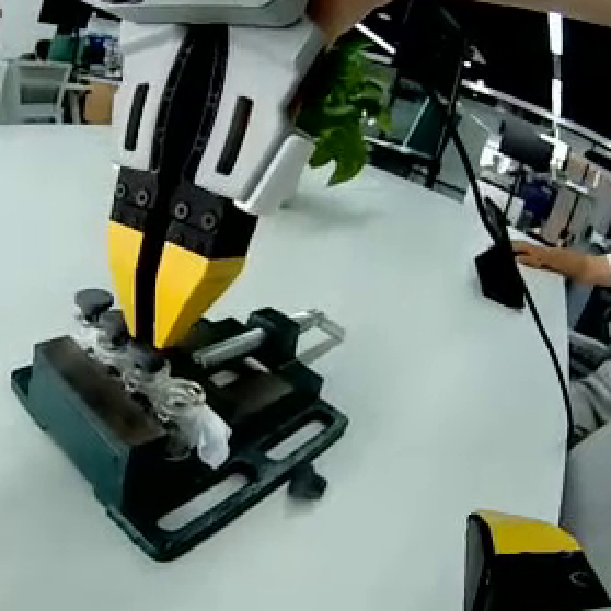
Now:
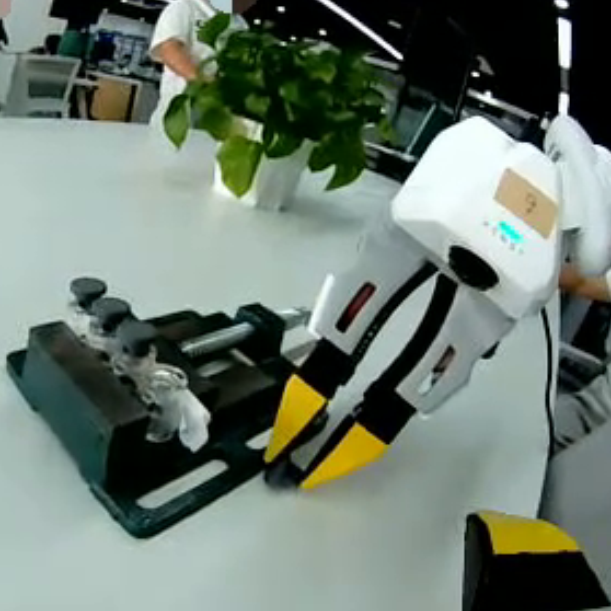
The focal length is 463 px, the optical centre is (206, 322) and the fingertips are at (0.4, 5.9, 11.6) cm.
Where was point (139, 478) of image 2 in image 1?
[157, 499]
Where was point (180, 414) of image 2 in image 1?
[199, 431]
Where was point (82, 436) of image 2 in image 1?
[95, 457]
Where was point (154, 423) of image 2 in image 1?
[172, 442]
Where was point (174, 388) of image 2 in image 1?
[191, 404]
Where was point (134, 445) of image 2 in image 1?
[152, 465]
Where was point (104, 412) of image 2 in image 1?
[118, 433]
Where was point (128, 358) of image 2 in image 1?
[140, 373]
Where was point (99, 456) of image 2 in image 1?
[115, 478]
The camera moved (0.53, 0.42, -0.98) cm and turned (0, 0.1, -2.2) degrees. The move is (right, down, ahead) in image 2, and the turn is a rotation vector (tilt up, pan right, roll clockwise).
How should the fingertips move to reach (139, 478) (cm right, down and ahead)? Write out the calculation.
In image 1: (157, 499)
Lens distortion: too large to triangulate
Estimated depth: about 20.0 cm
Right of the camera: about -3.1 cm
Down from the camera: about 7.1 cm
Offset = (right, down, depth) - fingertips = (-3.1, 7.1, 20.0) - (0.4, 5.9, 11.6) = (-3.5, 1.2, 8.4) cm
Between the fingers? no
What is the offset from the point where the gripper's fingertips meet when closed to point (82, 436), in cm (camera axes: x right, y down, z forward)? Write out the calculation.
In image 1: (95, 457)
Lens distortion: small
Corrected for the turn = (95, 457) rotated by (0, -0.1, 2.2) degrees = (89, 453)
Shift in y = 453 - 436 = 17 px
Pixels from centre = 453 - 322 = 131 px
Depth = (focal length * move down - pixels from centre * move ahead) / shift = (463 * 0.42 - 131 * (-0.98)) / 17 = (194.46 - (-128.38)) / 17 = 322.84 / 17 = 19.0 cm
Right of the camera: about -5.3 cm
Down from the camera: about 4.9 cm
Offset = (right, down, depth) - fingertips = (-5.3, 4.9, 19.0) - (0.4, 5.9, 11.6) = (-5.7, -1.0, 7.4) cm
Between the fingers? no
